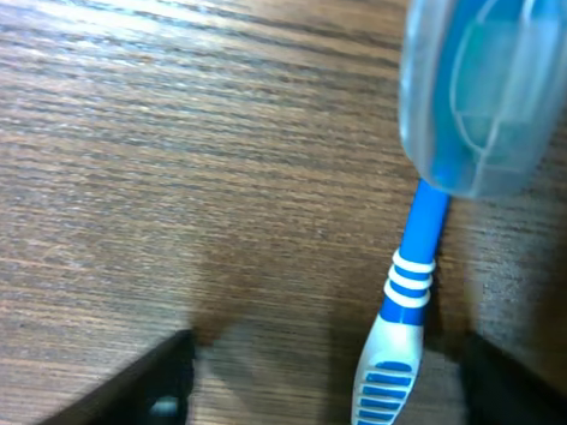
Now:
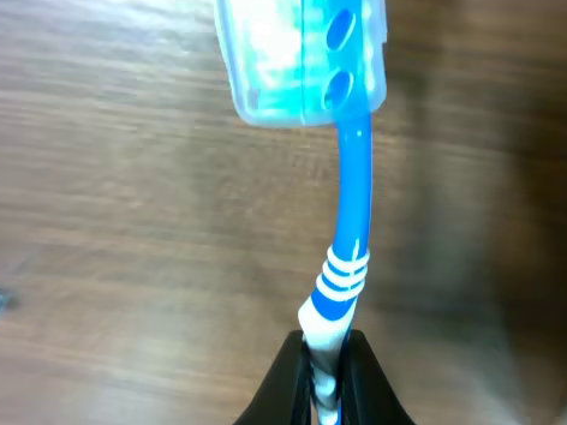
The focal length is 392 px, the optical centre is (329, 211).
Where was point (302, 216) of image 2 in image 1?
[293, 283]
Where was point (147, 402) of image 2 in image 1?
out of view
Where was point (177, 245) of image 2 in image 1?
[129, 316]
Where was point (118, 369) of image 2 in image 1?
out of view
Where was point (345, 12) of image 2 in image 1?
moved
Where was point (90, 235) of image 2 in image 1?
[15, 303]
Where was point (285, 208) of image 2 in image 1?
[271, 272]
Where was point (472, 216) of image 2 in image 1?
[521, 285]
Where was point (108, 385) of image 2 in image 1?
out of view
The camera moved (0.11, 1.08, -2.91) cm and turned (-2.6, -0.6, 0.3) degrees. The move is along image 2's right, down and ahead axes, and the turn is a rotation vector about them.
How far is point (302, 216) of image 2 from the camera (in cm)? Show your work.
Match in image 1: (293, 283)
Lens distortion: small
With the camera's turn undone = (293, 283) rotated by (2.6, 0.6, -0.3) degrees = (298, 265)
Disparity in y = 265 - 216 = 49 px
Pixels from centre = 265 - 211 = 54 px
Depth = (focal length * move down - pixels from centre * move ahead) / disparity = (392 * 1.08 - 54 * (-2.91)) / 49 = (423.36 - (-157.14)) / 49 = 580.5 / 49 = 11.8 cm
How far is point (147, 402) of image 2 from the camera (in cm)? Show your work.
Match in image 1: out of view, so can't triangulate
Depth: about 17.4 cm
